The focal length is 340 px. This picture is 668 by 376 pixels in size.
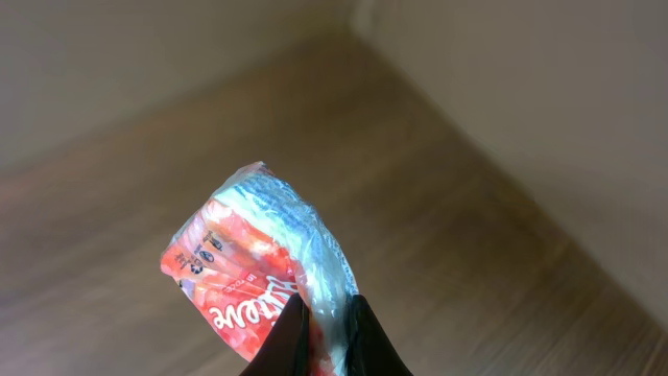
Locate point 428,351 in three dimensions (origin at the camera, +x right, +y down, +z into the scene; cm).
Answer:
(8.7, 14.7, 30.1)

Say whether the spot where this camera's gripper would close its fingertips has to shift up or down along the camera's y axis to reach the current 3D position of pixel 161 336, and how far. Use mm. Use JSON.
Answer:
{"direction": "down", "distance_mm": 87}

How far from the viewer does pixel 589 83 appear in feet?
0.975

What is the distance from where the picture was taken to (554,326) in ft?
1.089

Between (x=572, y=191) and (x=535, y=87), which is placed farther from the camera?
(x=572, y=191)

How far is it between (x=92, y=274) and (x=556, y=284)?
0.448m

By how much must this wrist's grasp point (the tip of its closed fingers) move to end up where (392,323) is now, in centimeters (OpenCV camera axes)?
(5.7, 8.9, 21.3)

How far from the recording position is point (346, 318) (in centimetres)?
8.6

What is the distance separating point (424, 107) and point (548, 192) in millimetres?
178

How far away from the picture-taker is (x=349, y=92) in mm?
430

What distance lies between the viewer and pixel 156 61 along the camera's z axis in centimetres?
31.9

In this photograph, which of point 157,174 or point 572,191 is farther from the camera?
point 572,191

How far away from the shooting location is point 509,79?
1.140ft

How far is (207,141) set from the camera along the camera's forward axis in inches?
14.27

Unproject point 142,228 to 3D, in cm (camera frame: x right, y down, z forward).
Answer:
(-17.3, 3.8, 31.0)

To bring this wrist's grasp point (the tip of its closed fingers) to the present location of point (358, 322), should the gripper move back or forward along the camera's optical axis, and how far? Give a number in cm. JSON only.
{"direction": "back", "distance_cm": 2.0}

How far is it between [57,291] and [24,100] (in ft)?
0.516

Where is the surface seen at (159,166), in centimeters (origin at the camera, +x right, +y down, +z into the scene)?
(-17.3, -2.0, 34.0)

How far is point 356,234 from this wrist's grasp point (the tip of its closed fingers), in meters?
0.249

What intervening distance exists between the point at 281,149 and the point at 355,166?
0.276 ft

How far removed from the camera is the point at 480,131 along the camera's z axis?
41.2 cm

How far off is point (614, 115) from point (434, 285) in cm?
22.0

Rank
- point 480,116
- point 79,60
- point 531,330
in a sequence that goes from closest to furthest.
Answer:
point 79,60 → point 531,330 → point 480,116

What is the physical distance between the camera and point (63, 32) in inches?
9.82

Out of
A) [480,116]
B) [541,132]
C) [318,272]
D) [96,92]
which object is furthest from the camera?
[480,116]

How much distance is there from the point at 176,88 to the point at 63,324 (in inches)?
9.43
